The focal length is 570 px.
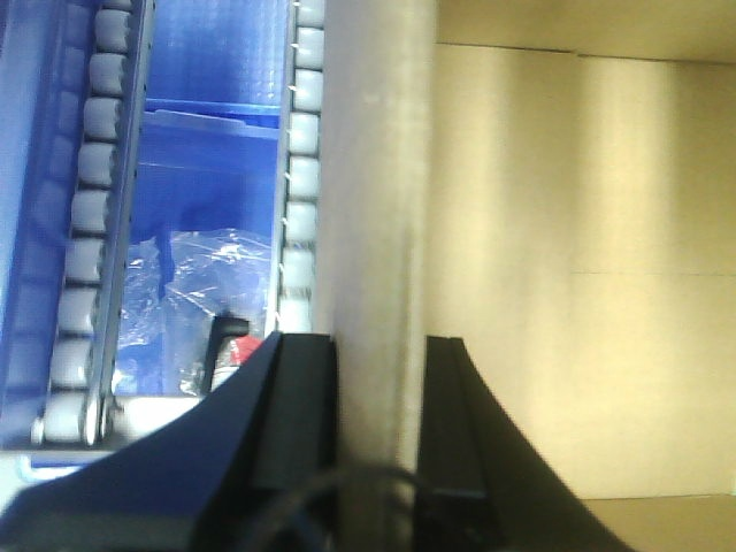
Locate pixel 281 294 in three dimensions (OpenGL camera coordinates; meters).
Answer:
(-0.053, -0.032, -0.401)

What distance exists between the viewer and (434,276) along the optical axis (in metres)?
0.319

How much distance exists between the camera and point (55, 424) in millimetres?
376

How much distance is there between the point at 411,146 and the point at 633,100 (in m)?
0.322

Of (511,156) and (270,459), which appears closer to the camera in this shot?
(270,459)

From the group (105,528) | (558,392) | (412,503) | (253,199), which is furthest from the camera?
(253,199)

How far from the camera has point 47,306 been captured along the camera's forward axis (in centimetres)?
37.5

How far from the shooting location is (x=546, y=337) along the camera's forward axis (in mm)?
326

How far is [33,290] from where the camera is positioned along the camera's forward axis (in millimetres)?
356

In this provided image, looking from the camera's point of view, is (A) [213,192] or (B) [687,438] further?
(A) [213,192]

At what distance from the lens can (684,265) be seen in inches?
13.44

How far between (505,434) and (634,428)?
0.948ft

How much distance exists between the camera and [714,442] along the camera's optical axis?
13.04 inches

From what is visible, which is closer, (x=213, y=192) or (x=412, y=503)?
(x=412, y=503)

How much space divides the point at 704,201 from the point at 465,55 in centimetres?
17.1

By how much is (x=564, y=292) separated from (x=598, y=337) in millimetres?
33

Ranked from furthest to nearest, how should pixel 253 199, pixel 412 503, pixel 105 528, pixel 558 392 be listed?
pixel 253 199, pixel 558 392, pixel 412 503, pixel 105 528

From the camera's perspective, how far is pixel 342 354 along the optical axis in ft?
0.328

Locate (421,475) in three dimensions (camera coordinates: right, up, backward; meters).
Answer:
(0.009, -0.030, -0.076)

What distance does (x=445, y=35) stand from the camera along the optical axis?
1.056 feet

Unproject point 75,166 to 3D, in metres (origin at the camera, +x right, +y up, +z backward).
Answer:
(-0.199, 0.059, -0.405)

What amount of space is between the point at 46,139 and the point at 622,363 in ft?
1.216

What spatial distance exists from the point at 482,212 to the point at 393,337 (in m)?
0.257
